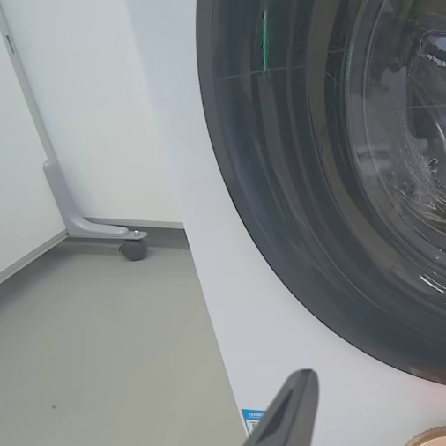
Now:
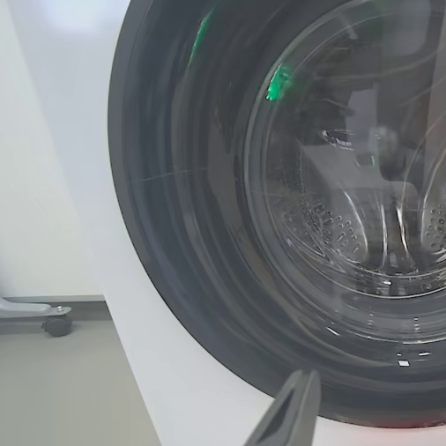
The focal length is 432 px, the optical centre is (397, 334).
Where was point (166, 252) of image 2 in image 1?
[248, 170]
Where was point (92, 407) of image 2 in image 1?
[163, 333]
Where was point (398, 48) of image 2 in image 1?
out of view
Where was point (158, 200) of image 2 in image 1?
[244, 107]
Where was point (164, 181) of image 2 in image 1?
[252, 84]
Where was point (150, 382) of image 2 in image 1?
[221, 314]
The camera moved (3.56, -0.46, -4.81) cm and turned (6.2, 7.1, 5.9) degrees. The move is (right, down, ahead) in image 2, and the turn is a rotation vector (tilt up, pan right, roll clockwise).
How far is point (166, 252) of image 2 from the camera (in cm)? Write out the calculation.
In image 1: (248, 170)
Lens distortion: small
With the camera's turn undone = (248, 170) rotated by (-6.2, -7.1, -5.9) degrees = (177, 233)
Parallax in y = 233 - 252 = -19 px
Pixels from centre = 233 - 334 = -101 px
Depth = (focal length * move down - pixels from centre * move ahead) / parallax = (432 * (-0.46) - (-101) * (-4.81)) / (-19) = (-198.72 - 485.81) / (-19) = -684.53 / (-19) = 36.0 cm
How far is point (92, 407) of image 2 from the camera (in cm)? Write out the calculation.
In image 1: (163, 333)
Lens distortion: too large to triangulate
Depth by eye ≈ 81.1 cm
